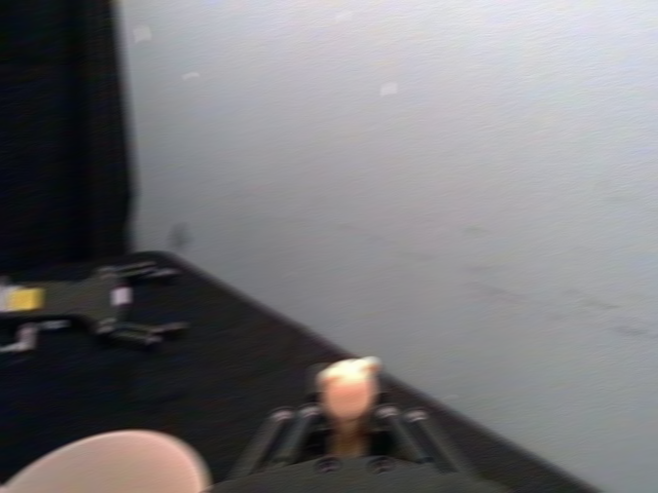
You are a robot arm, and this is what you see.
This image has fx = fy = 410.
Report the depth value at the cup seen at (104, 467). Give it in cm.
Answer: 30.4 cm
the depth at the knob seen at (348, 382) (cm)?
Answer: 13.3 cm
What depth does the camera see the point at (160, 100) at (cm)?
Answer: 81.2 cm
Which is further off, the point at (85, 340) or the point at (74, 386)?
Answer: the point at (85, 340)
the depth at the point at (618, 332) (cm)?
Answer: 36.3 cm
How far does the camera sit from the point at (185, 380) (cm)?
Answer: 49.5 cm
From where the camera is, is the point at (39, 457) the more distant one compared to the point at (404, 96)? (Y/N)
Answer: N
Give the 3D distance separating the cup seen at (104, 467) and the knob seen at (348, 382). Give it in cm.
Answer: 27.5 cm
